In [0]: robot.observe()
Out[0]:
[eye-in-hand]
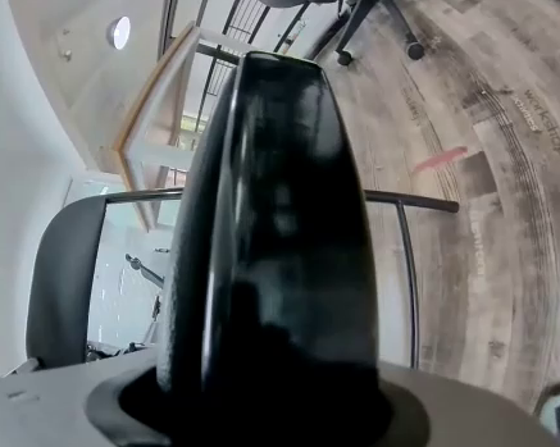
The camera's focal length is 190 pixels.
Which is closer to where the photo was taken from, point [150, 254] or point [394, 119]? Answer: It's point [394, 119].
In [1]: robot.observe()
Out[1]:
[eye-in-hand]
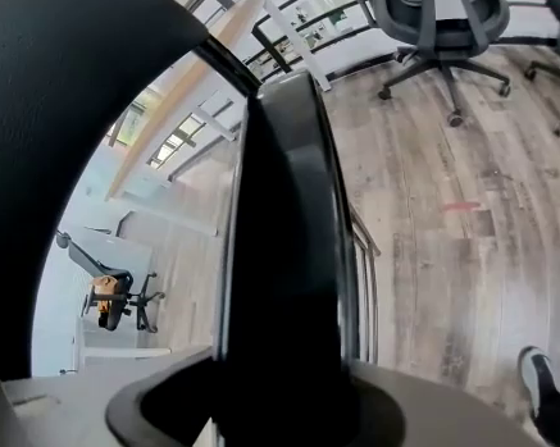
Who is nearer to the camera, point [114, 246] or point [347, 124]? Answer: Point [347, 124] is nearer.
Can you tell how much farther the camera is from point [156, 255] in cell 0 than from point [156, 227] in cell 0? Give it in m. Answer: Point [156, 255] in cell 0 is 1.12 metres farther back.
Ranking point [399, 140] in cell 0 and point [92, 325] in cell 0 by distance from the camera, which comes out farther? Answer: Point [92, 325] in cell 0 is the more distant one.
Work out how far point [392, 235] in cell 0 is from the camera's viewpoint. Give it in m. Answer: Close to 0.52 metres.
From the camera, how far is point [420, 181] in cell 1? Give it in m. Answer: I'd say 0.72 metres.
